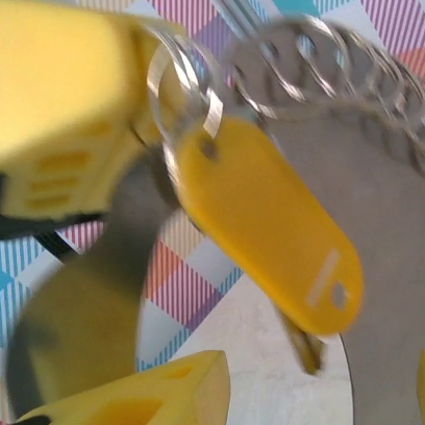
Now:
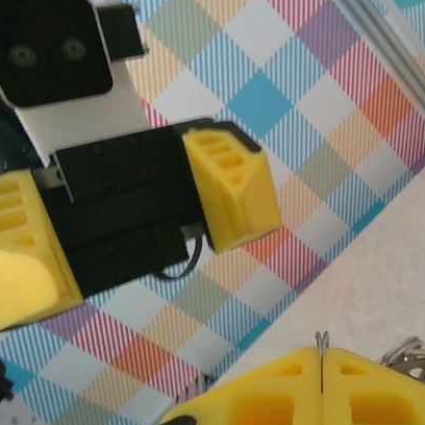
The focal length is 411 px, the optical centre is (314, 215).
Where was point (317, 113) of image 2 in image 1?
hidden
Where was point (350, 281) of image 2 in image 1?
[254, 303]
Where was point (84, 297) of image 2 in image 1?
moved
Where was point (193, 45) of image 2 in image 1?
hidden
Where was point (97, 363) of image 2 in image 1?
out of view
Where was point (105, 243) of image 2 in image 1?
moved
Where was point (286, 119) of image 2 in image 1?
hidden
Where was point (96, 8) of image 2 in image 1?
moved
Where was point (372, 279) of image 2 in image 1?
hidden
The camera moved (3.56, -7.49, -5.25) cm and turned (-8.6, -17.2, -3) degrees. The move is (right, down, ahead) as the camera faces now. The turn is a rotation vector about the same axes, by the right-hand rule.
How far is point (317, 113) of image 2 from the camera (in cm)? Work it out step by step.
Same point in image 1: hidden, so can't triangulate
Estimated depth ≈ 76.2 cm
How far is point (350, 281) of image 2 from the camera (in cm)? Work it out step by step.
Same point in image 1: (254, 303)
Lens distortion: small
With the camera's turn undone = (254, 303) rotated by (8.6, 17.2, 3) degrees = (376, 240)
Shift in y = 240 − 281 = -41 px
Pixels from centre = 240 − 215 = 25 px
Depth = (focal length × move down − pixels from centre × move ahead) / shift = (411 × (-7.49) − 25 × (-5.25)) / (-41) = (-3078.39 − (-131.25)) / (-41) = -2947.14 / (-41) = 71.9 cm
